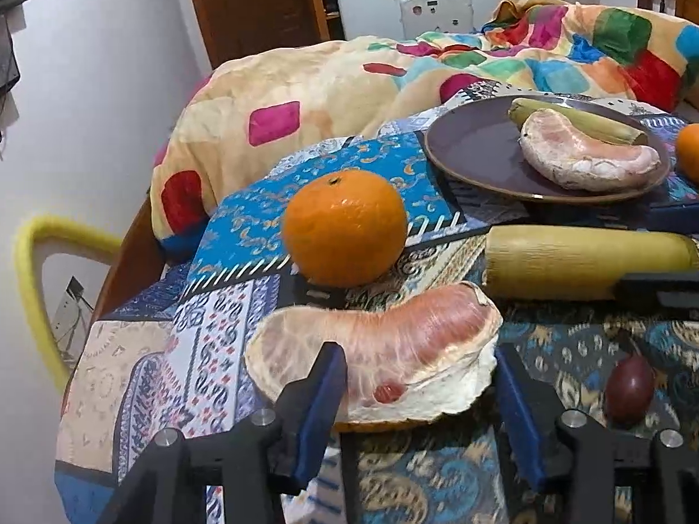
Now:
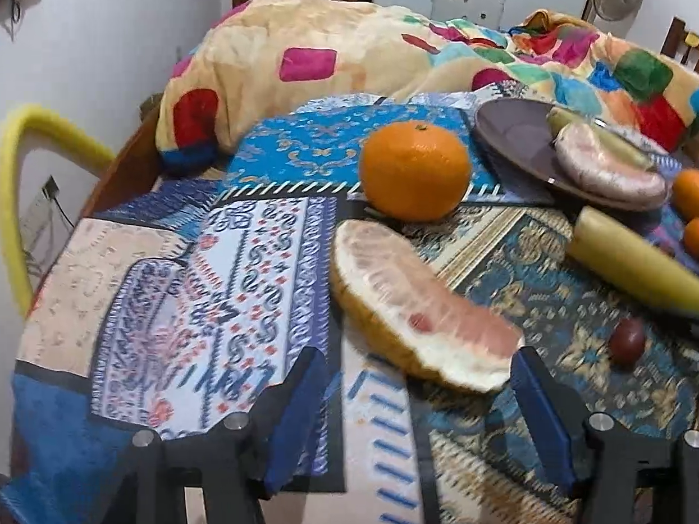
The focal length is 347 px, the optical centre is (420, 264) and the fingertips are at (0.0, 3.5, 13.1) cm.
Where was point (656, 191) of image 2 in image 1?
[648, 166]
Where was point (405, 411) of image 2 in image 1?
[341, 513]
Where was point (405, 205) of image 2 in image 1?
[332, 275]
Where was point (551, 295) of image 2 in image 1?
[522, 344]
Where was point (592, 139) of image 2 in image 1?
[561, 124]
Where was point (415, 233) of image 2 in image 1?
[358, 299]
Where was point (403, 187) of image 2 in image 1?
[321, 257]
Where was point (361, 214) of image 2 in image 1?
[303, 288]
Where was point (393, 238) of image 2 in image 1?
[315, 320]
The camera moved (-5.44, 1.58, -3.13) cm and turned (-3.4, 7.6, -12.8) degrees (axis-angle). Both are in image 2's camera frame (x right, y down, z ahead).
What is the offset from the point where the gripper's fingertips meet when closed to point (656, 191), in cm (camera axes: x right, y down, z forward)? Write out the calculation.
In image 1: (648, 166)
Lens distortion: too large to triangulate
Estimated depth ≈ 21.0 cm
Right of the camera ≈ 17.6 cm
Down from the camera ≈ -5.4 cm
From the fingertips = (right, down, depth) - fingertips = (17.6, -5.4, 21.0) - (0.0, 3.5, 13.1) = (17.6, -8.9, 7.9) cm
Between the fingers? no
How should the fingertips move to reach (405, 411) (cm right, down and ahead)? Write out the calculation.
In image 1: (341, 513)
Lens distortion: too large to triangulate
Estimated depth ≈ 13.0 cm
Right of the camera ≈ -0.6 cm
Down from the camera ≈ 5.9 cm
From the fingertips = (right, down, depth) - fingertips = (-0.6, 5.9, 13.0) - (0.0, 3.5, 13.1) = (-0.6, 2.4, -0.1) cm
Between the fingers? no
